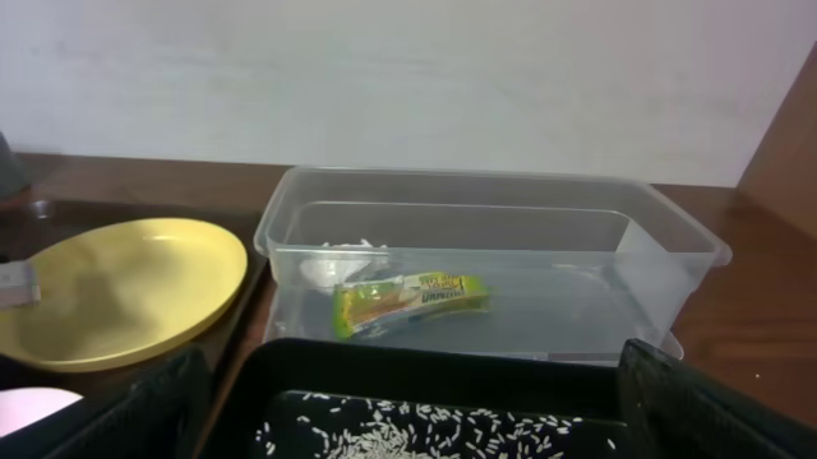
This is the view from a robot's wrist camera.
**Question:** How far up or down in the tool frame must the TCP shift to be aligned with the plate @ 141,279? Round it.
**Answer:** 12cm down.

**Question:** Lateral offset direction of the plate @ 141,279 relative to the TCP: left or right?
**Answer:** Left.

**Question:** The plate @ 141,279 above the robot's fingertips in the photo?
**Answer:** Yes.

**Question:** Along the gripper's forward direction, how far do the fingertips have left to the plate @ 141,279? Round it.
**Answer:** Approximately 24cm.

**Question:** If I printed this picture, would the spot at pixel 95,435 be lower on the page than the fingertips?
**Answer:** Yes.

